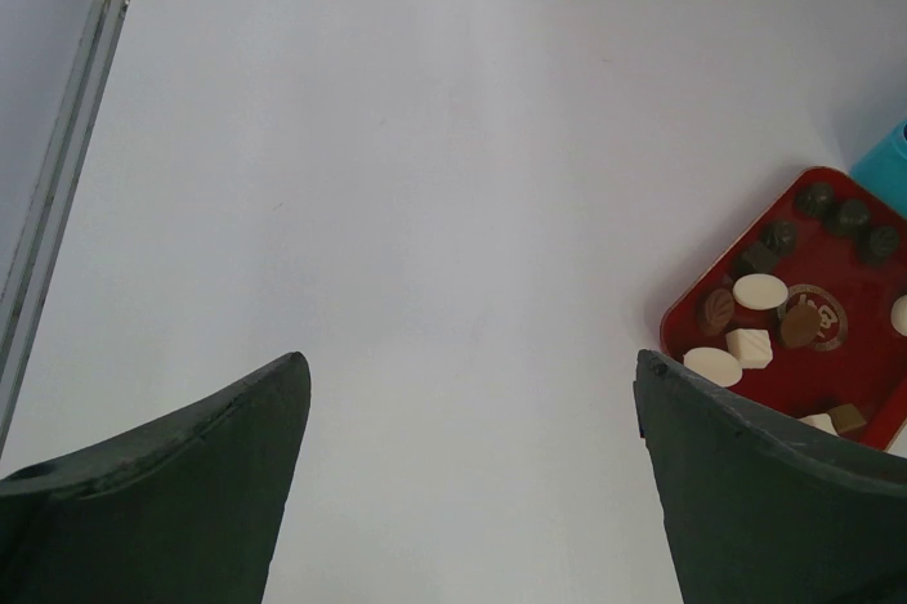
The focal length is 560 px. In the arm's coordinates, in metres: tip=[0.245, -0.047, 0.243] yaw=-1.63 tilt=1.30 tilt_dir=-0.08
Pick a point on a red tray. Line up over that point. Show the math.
Red tray: pixel (878, 371)
Spot straight below the gripper: (455, 470)
Error right in the image ≈ 0.314 m
Error up in the image ≈ 0.070 m
Image right, in the arm's axes = (cos(yaw), sin(yaw)) = (cos(-1.63), sin(-1.63)) = (-0.059, -0.998)
Image up, in the arm's axes = (-sin(yaw), cos(yaw)) = (0.998, -0.059)
Move = error right × image right + error up × image up = 0.314 × (-0.059, -0.998) + 0.070 × (0.998, -0.059) = (0.051, -0.318) m
Target = tip + move = (0.245, -0.047) + (0.051, -0.318) = (0.296, -0.365) m
Distance to move = √(0.051² + (-0.318)²) = 0.322 m
Already lined up (within 0.02 m)? 0.322 ≥ 0.02, so no
